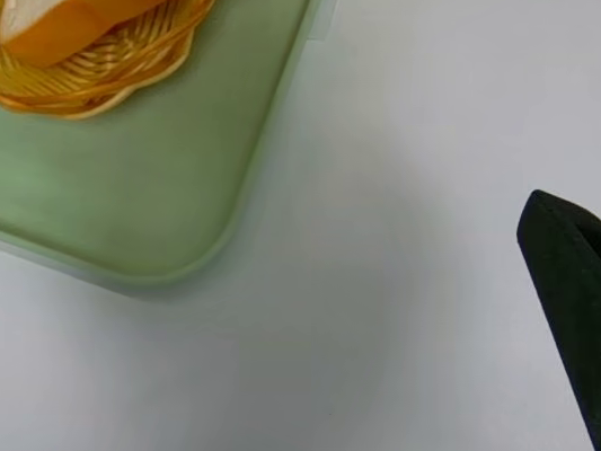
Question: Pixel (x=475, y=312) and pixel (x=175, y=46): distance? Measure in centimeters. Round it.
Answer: Approx. 13 cm.

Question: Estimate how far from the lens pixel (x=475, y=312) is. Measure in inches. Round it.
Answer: Approx. 10 in.

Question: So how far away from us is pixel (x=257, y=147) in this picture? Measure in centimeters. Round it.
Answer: Approx. 27 cm.

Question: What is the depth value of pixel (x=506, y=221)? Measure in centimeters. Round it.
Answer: Approx. 26 cm.

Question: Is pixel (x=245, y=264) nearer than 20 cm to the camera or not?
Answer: No.

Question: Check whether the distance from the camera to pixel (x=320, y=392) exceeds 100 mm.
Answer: Yes.

